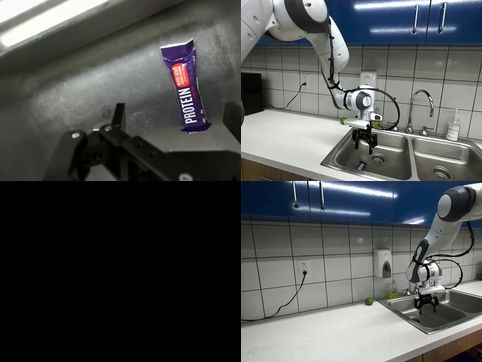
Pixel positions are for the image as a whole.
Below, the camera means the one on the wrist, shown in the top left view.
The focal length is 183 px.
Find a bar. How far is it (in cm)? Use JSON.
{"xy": [187, 98], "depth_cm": 27.7}
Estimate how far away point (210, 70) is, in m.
0.282
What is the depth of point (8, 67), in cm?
23.0
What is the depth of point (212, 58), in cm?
27.7
